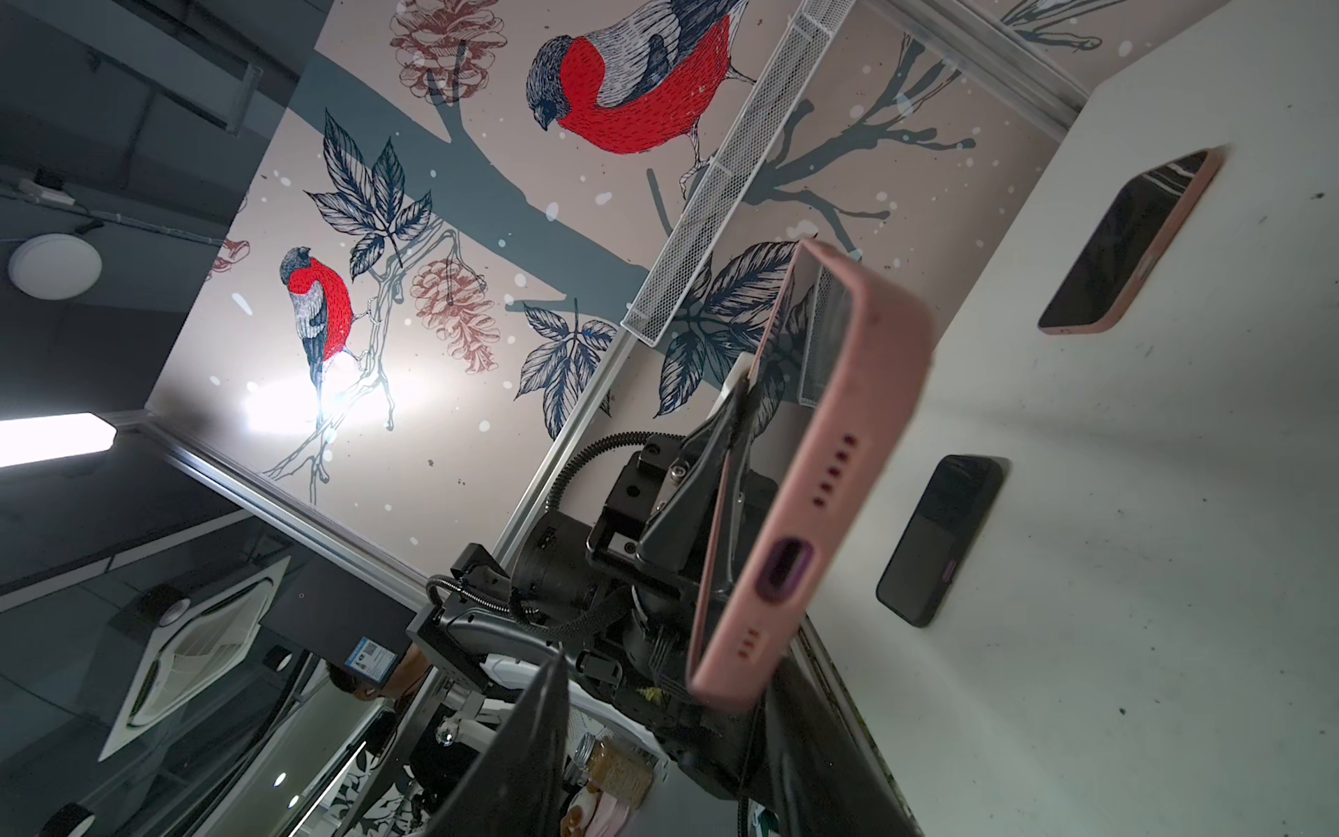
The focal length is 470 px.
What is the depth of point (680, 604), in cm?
21.5
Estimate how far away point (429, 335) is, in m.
0.699
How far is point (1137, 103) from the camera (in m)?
0.494
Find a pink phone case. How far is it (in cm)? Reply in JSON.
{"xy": [872, 393], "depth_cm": 6.0}
